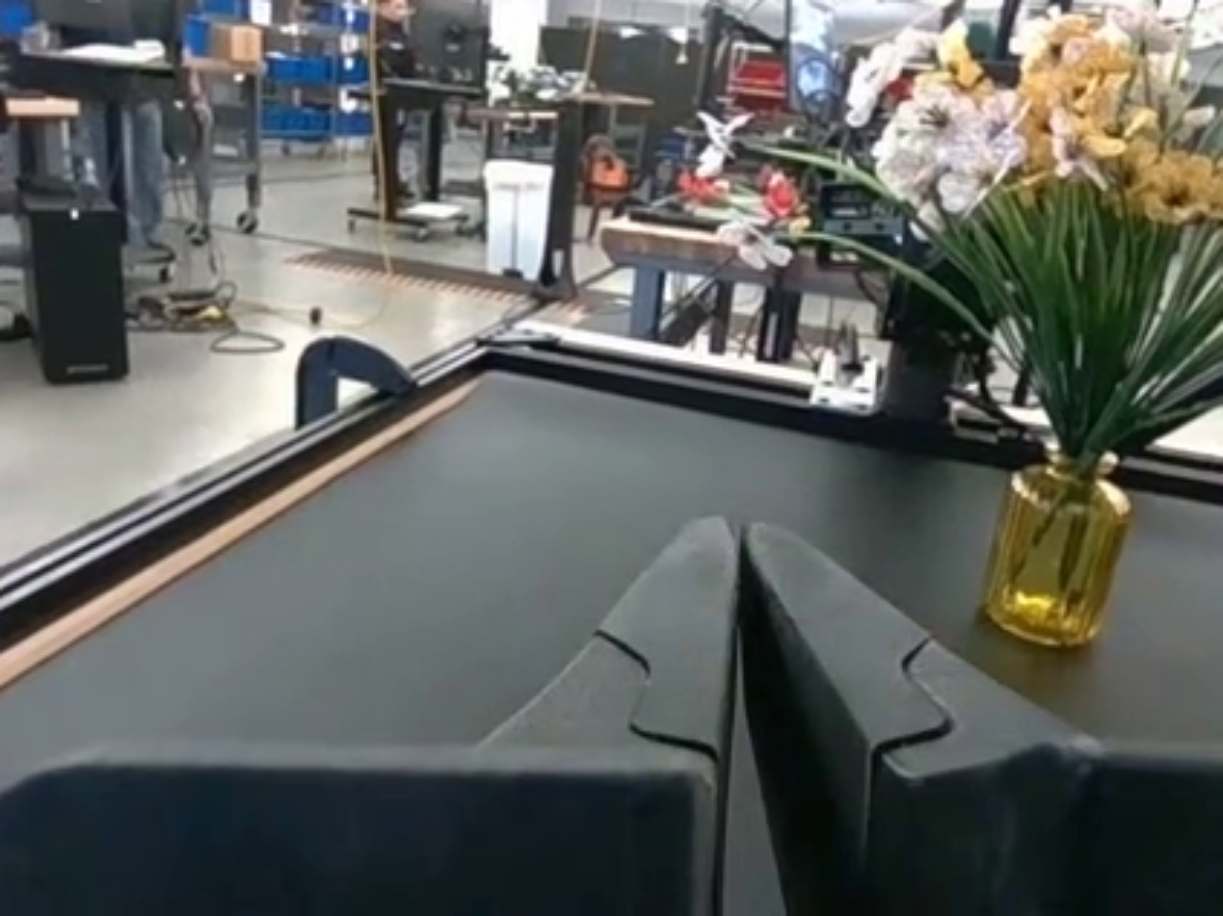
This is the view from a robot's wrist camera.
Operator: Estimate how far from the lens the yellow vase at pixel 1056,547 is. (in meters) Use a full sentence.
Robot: Relative to the camera, the yellow vase at pixel 1056,547 sits at a depth of 0.472 meters.
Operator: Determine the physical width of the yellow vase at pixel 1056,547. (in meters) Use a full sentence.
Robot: The real-world width of the yellow vase at pixel 1056,547 is close to 0.060 meters.
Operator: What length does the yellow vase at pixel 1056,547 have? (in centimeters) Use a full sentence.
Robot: The longest side of the yellow vase at pixel 1056,547 is approximately 9.5 centimeters.
